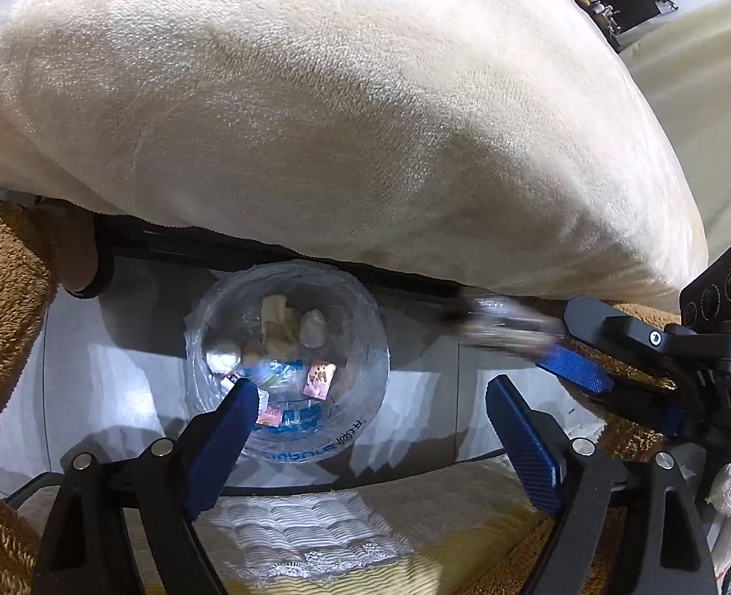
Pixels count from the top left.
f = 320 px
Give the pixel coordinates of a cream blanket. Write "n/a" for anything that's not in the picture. (x=320, y=105)
